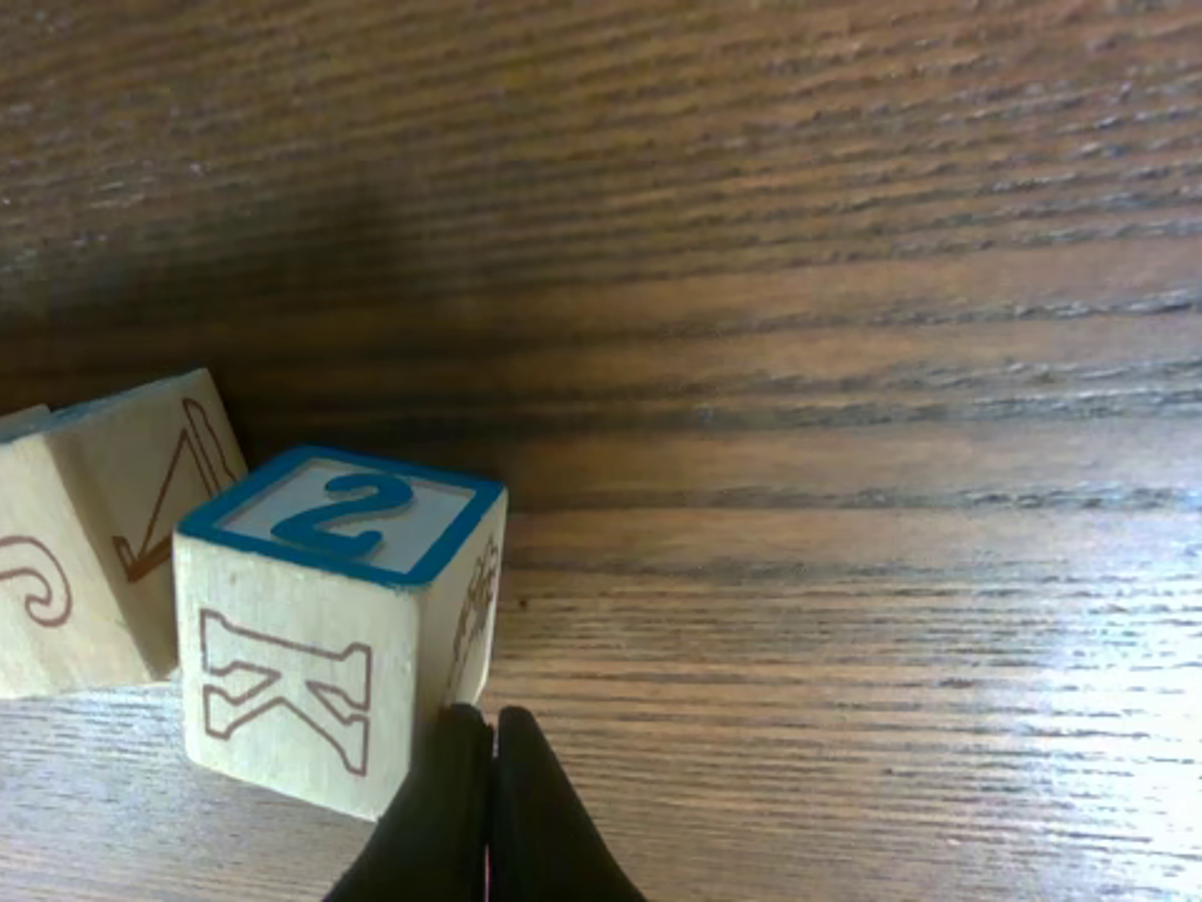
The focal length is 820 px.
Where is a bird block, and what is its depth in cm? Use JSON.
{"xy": [336, 559], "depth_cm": 8.0}
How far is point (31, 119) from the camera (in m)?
0.107
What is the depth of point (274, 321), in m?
0.106
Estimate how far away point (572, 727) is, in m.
0.113
